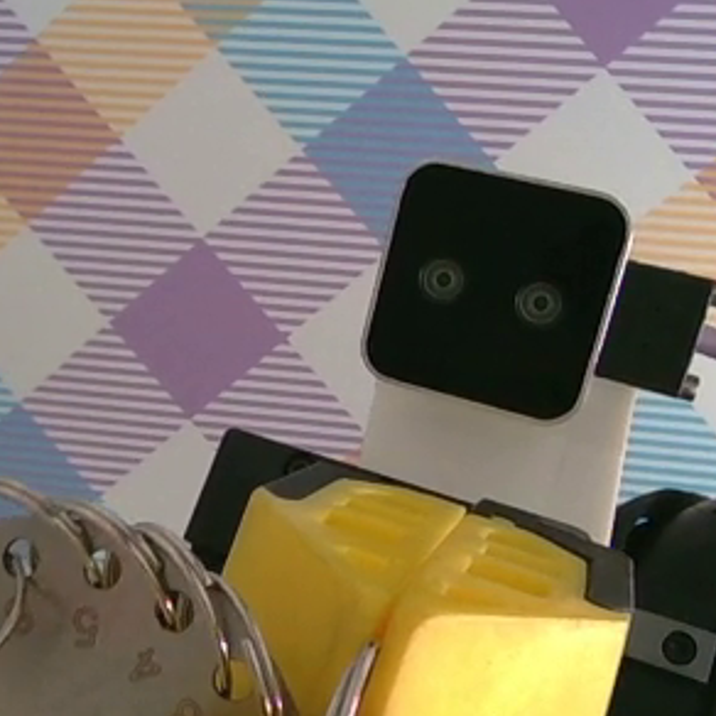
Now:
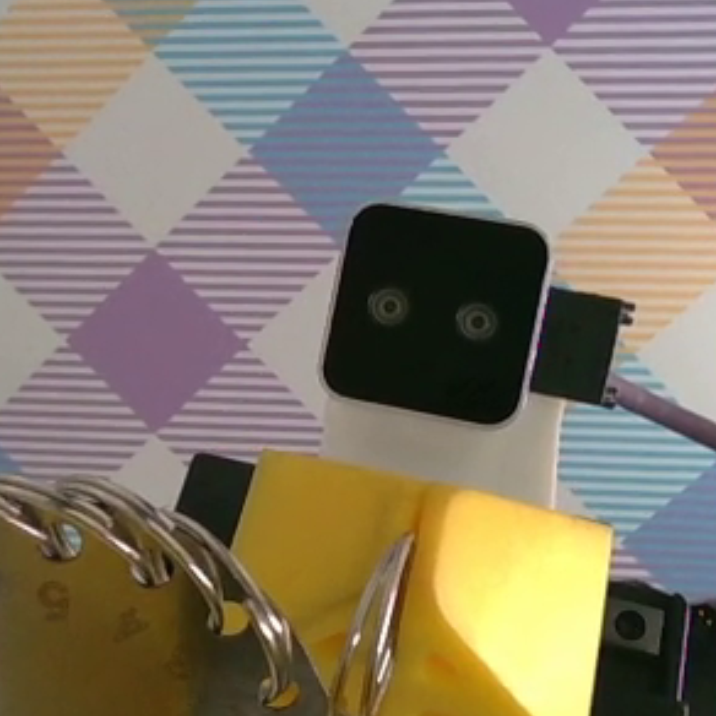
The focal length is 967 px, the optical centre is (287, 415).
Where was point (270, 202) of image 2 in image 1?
[320, 200]
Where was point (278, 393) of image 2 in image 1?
[315, 388]
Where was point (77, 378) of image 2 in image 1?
[117, 360]
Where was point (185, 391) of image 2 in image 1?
[223, 380]
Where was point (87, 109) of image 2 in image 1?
[147, 98]
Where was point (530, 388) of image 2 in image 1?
moved
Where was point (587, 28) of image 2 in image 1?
[642, 51]
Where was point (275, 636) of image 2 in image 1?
moved
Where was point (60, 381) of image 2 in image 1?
[100, 361]
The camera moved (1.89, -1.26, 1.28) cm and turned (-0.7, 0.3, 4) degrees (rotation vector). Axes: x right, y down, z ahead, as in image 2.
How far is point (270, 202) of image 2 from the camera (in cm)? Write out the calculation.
Same point in image 1: (320, 200)
Lens distortion: small
Without the rotation = (320, 200) rotated by (0.7, -0.3, -4) degrees = (299, 186)
Shift in x = 299 - 270 = 29 px
Pixels from centre = 299 - 287 = 12 px
Depth = (focal length × move right - pixels from centre × move ahead) / shift = (967 × 1.89 - 12 × 1.28) / 29 = (1827.63 - 15.36) / 29 = 1812.27 / 29 = 62.5 cm
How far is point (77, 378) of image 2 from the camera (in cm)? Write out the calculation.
Same point in image 1: (117, 360)
Lens distortion: small
Without the rotation = (117, 360) rotated by (0.7, -0.3, -4) degrees = (108, 360)
Shift in x = 108 - 77 = 31 px
Pixels from centre = 108 - 287 = -179 px
Depth = (focal length × move right - pixels from centre × move ahead) / shift = (967 × 1.89 - (-179) × 1.28) / 31 = (1827.63 - (-229.12)) / 31 = 2056.75 / 31 = 66.3 cm
